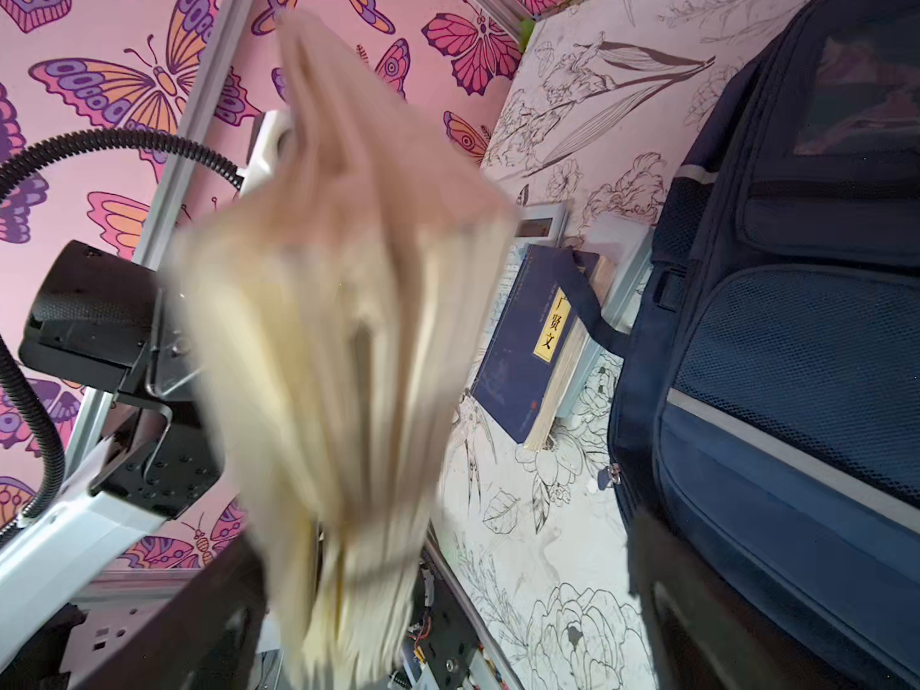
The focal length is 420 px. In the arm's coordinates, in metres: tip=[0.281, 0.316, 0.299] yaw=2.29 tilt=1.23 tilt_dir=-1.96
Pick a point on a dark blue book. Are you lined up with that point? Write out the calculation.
Dark blue book: at (535, 324)
Where the gripper would land, going straight down: (785, 570)
Offset right in the image ≈ -0.163 m
Offset up in the image ≈ 0.213 m
Image right, in the arm's axes = (cos(yaw), sin(yaw)) = (cos(2.29), sin(2.29)) = (-0.659, 0.752)
Image up, in the arm's axes = (-sin(yaw), cos(yaw)) = (-0.752, -0.659)
Move = offset right * image right + offset up * image up = -0.163 * (-0.659, 0.752) + 0.213 * (-0.752, -0.659) = (-0.053, -0.263) m
Goal = tip + move = (0.281, 0.316) + (-0.053, -0.263) = (0.228, 0.053) m
Length of the move = sqrt((-0.053)^2 + (-0.263)^2) = 0.268 m
Lined up (within 0.02 m)? 0.268 >= 0.02, so no
